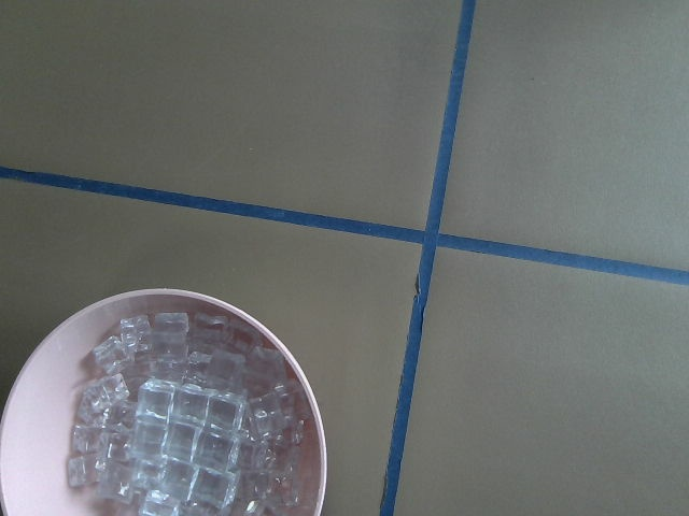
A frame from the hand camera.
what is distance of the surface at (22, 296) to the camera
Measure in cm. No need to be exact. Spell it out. forty-one centimetres
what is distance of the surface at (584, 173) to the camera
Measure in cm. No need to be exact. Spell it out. thirty-eight centimetres
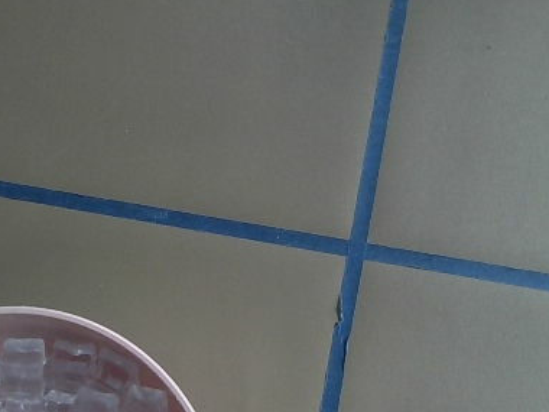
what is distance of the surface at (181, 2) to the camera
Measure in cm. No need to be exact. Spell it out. forty-three centimetres
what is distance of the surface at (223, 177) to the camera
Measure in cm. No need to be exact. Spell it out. forty-one centimetres
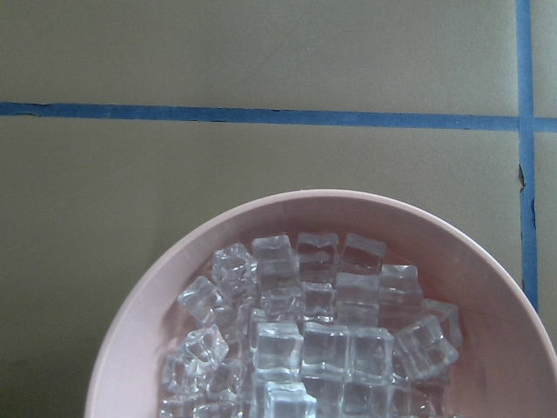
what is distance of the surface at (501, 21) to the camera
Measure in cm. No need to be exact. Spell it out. twenty-eight centimetres
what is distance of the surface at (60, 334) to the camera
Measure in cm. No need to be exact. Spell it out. twenty-seven centimetres
